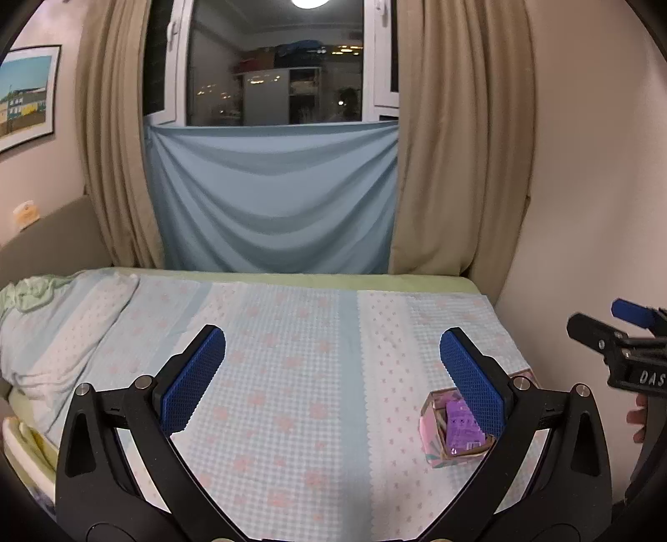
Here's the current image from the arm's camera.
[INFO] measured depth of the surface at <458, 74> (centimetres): 59.1
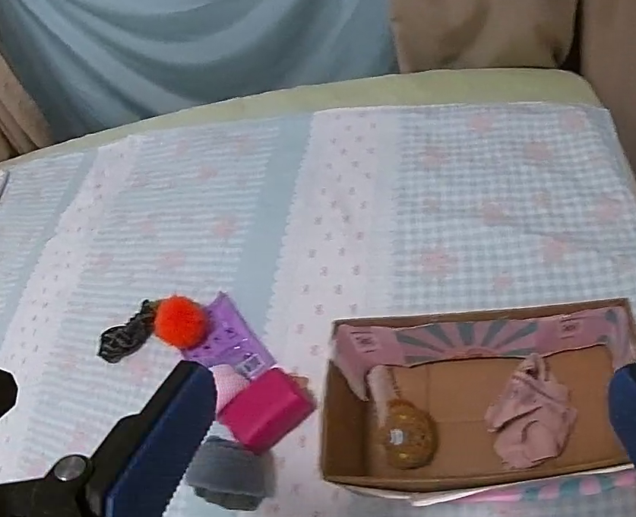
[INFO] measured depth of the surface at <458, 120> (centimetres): 73.7
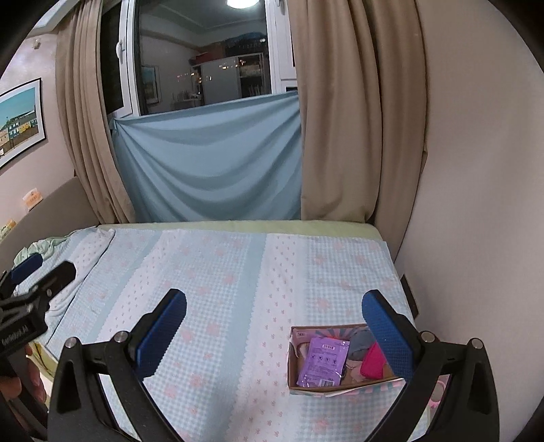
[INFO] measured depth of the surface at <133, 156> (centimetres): 105.4
